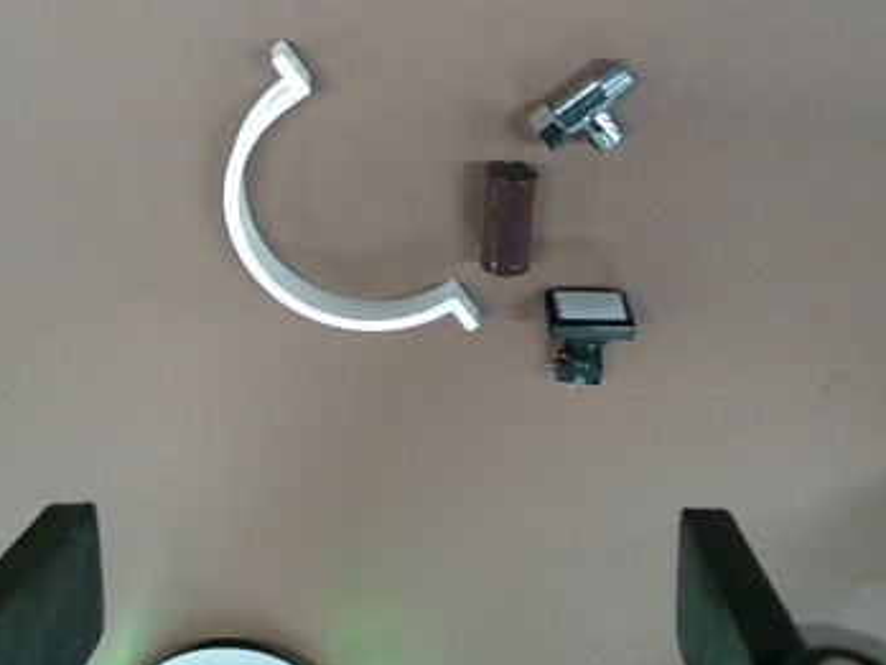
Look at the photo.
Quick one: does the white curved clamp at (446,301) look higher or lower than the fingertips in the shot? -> The white curved clamp at (446,301) is higher in the shot.
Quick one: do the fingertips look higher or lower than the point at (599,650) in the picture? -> The fingertips are higher in the picture.
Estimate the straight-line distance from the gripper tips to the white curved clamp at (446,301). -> The gap is 0.413 m.
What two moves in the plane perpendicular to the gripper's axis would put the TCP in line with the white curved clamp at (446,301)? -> You'd move 0.007 m right and 0.038 m down.
